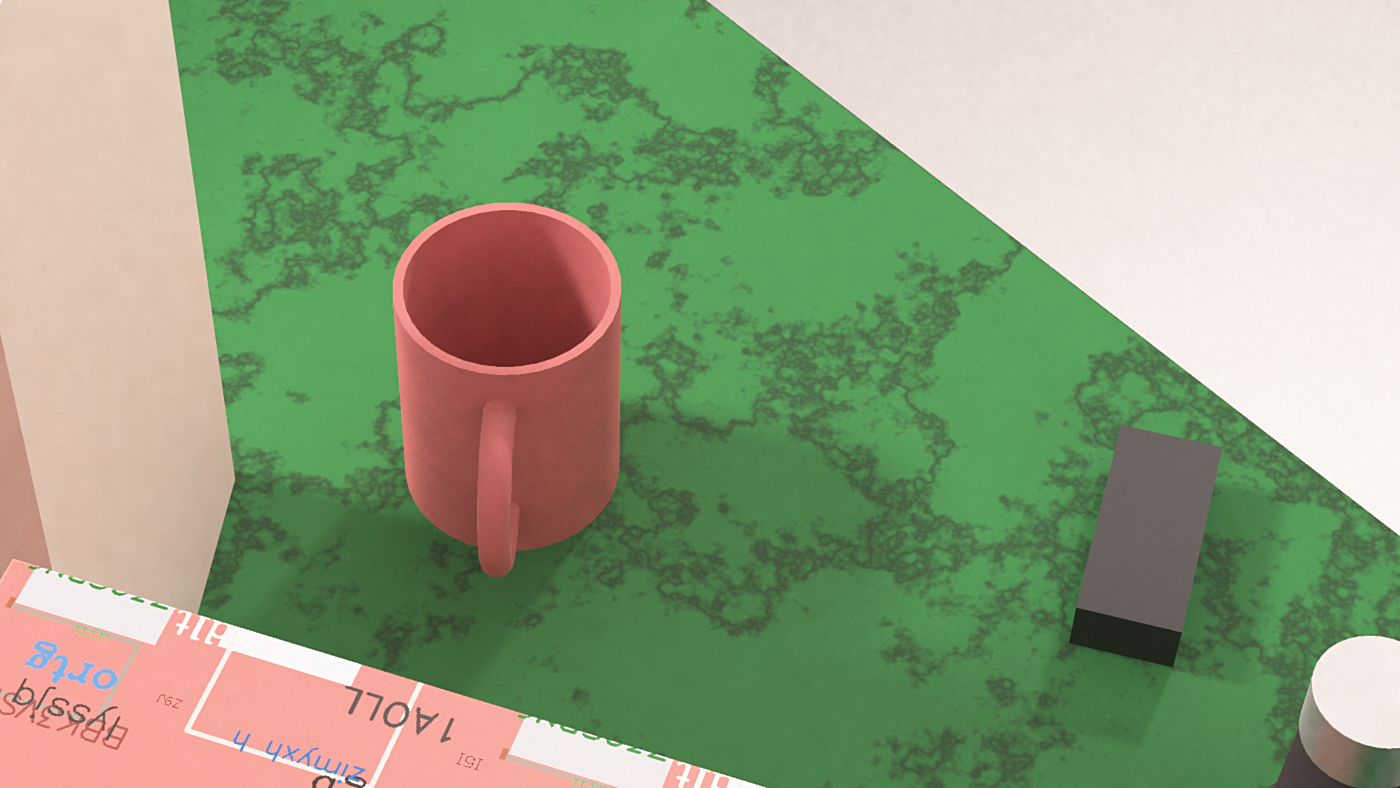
the block near (1146, 546) distance from the mug near (509, 416) ... 0.205m
straight-line distance pixel (223, 416) to pixel (277, 322) ... 0.078m
range to pixel (277, 322) ... 1.078m
distance pixel (50, 63) to pixel (563, 476) ... 0.281m
depth at pixel (223, 416) ... 1.007m
camera proximity pixel (50, 63) vs pixel (537, 491) ... pixel (50, 63)
d_depth(pixel (628, 165), the mug near (509, 416)) ... 0.169m
range to the block near (1146, 546) ... 1.005m
